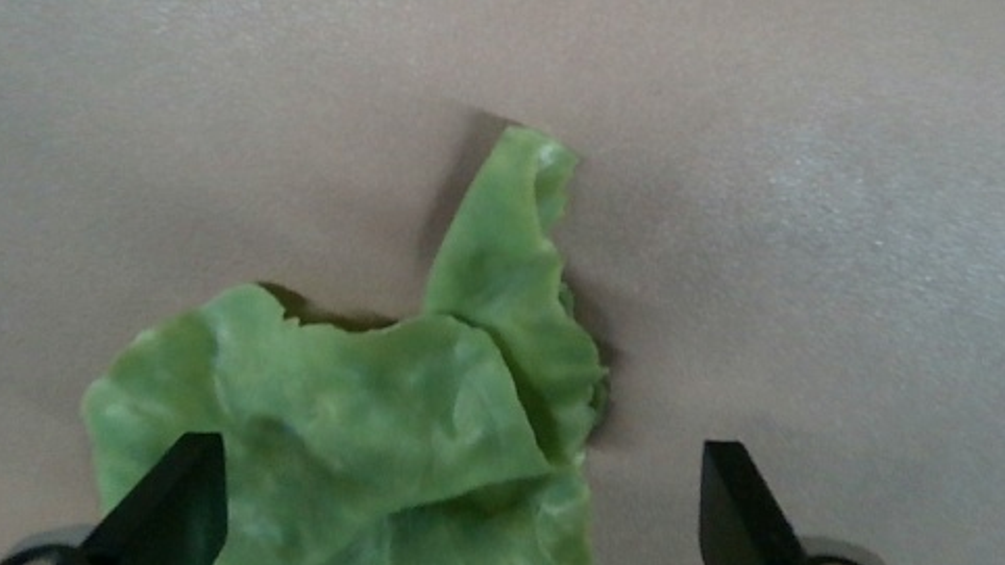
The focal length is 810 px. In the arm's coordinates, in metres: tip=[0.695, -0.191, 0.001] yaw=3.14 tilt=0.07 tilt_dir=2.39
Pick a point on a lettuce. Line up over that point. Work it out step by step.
Lettuce: pixel (374, 480)
Where the gripper would land: (464, 479)
Error right in the picture ≈ -0.018 m
Error up in the picture ≈ 0.004 m
Picture right, in the arm's axes = (cos(yaw), sin(yaw)) = (cos(3.14), sin(3.14)) = (-1.000, 0.002)
Picture up, in the arm's axes = (-sin(yaw), cos(yaw)) = (-0.002, -1.000)
Move = error right × picture right + error up × picture up = -0.018 × (-1.000, 0.002) + 0.004 × (-0.002, -1.000) = (0.018, -0.004) m
Goal = tip + move = (0.695, -0.191) + (0.018, -0.004) = (0.713, -0.195) m
Length of the move = √(0.018² + (-0.004)²) = 0.018 m
Lined up before the move (within 0.02 m)? 0.018 < 0.02, so yes
